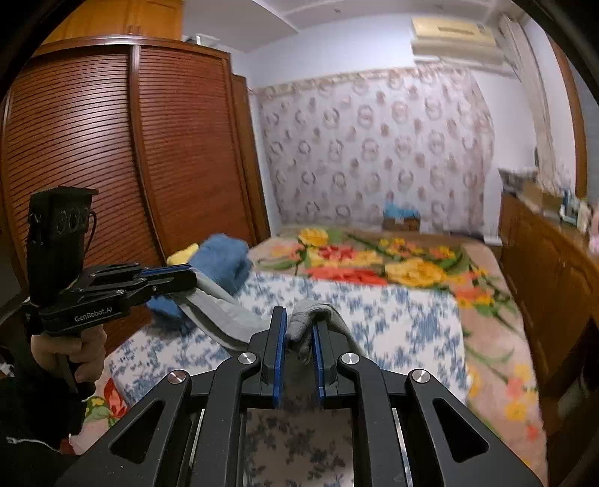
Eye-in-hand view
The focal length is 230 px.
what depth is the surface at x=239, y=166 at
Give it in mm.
Roughly 1376 millimetres.
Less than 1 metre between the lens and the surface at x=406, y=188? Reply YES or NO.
NO.
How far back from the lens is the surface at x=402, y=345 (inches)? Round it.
Roughly 15 inches.
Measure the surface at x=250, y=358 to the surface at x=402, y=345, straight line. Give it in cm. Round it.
Roughly 38 centimetres.
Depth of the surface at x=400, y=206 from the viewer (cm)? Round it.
Roughly 196 centimetres.
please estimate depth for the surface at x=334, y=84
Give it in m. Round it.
Roughly 1.70 metres.
